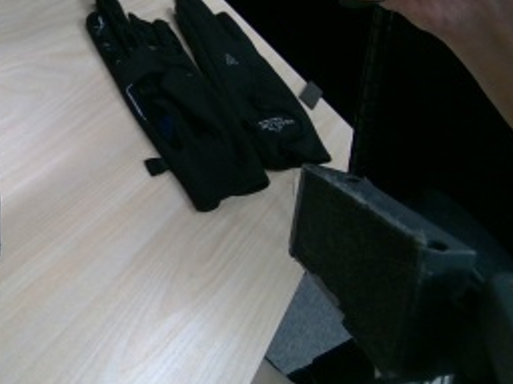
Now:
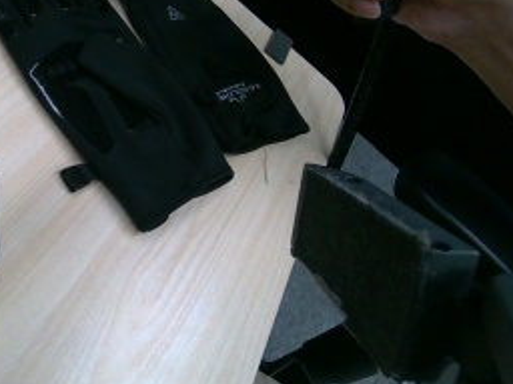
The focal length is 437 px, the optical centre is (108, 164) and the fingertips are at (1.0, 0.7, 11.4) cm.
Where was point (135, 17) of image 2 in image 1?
[200, 59]
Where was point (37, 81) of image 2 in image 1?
[131, 96]
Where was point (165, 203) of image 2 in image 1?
[218, 193]
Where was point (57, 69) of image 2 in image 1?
[145, 89]
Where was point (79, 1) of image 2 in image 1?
[161, 42]
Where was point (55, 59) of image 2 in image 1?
[143, 82]
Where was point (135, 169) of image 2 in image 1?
[198, 166]
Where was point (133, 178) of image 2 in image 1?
[196, 172]
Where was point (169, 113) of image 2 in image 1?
[223, 130]
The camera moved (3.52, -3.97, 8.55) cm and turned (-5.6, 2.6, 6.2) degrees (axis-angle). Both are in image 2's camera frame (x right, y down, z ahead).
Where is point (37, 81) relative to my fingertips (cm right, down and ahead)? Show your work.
Match in image 1: (131, 96)
Lens distortion: small
Corrected for the turn = (131, 96) rotated by (5.6, -2.6, -6.2) degrees = (101, 51)
Parallax in x = 101 - 37 = 64 px
Pixels from centre = 101 - 108 = -7 px
Depth = (focal length * move right - pixels from centre * move ahead) / parallax = (437 * 3.52 - (-7) * 8.55) / 64 = (1538.24 - (-59.85)) / 64 = 1598.09 / 64 = 25.0 cm
Right of the camera = (x - centre x) * depth / focal length = (37 - 108) * 25.0 / 437 = -4.1 cm
Down from the camera = (y - centre y) * depth / focal length = (81 - 164) * 25.0 / 437 = -4.7 cm
From the fingertips = (right, down, depth) - fingertips = (-4.1, -4.7, 25.0) - (1.0, 0.7, 11.4) = (-5.1, -5.4, 13.6) cm
Would the fingertips close on that exact spot? no
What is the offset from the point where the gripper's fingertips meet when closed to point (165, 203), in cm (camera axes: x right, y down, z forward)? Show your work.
Match in image 1: (218, 193)
Lens distortion: small
Corrected for the turn = (218, 193) rotated by (5.6, -2.6, -6.2) degrees = (197, 139)
Parallax in y = 139 - 203 = -64 px
Pixels from centre = 139 - 164 = -25 px
Depth = (focal length * move down - pixels from centre * move ahead) / parallax = (437 * (-3.97) - (-25) * 8.55) / (-64) = (-1734.89 - (-213.75)) / (-64) = -1521.14 / (-64) = 23.8 cm
Right of the camera = (x - centre x) * depth / focal length = (165 - 108) * 23.8 / 437 = 3.1 cm
Down from the camera = (y - centre y) * depth / focal length = (203 - 164) * 23.8 / 437 = 2.1 cm
From the fingertips = (right, down, depth) - fingertips = (3.1, 2.1, 23.8) - (1.0, 0.7, 11.4) = (2.1, 1.4, 12.4) cm
Would the fingertips close on that exact spot? no
